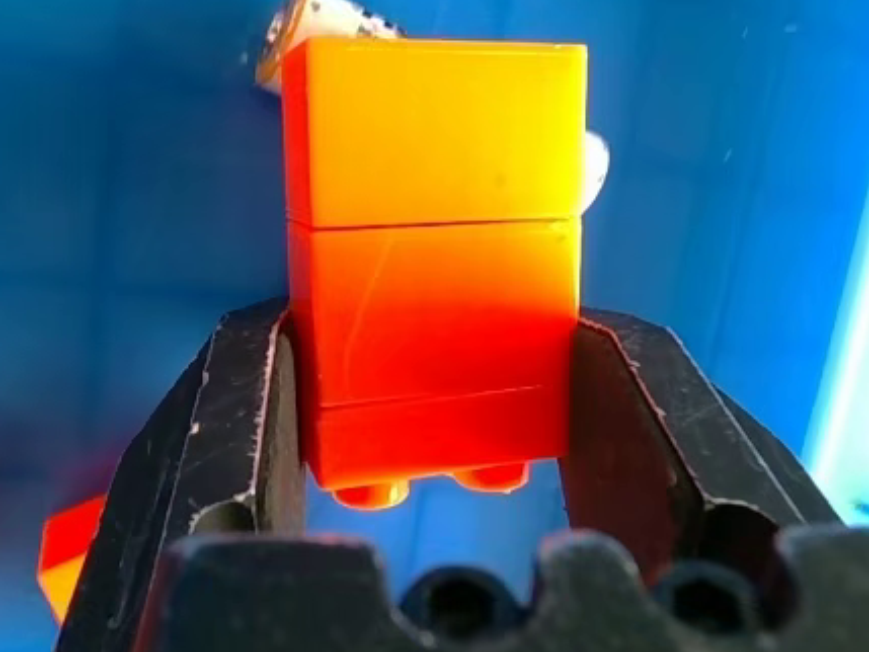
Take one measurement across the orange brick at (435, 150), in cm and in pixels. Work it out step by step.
Real span ≈ 1.9 cm
Edges: (435, 41), (435, 223)
Span in pixels = 223 - 41 = 182 px
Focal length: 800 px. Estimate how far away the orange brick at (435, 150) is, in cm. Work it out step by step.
Distance from the camera = focal length × real span / span in pixels = 800 × 1.9 / 182 = 8.4 cm
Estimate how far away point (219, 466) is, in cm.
7.1
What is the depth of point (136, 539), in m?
0.065
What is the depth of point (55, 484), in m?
0.108
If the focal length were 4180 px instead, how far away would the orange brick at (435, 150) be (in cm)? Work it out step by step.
Distance from the camera = focal length × real span / span in pixels = 4180 × 1.9 / 182 = 43.6 cm
